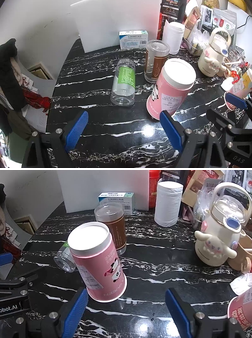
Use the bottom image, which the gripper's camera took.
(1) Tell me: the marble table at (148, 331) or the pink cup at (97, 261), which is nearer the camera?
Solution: The pink cup
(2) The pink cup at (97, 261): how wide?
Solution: About 6.3 centimeters
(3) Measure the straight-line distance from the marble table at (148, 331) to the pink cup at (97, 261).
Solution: About 15.4 centimeters
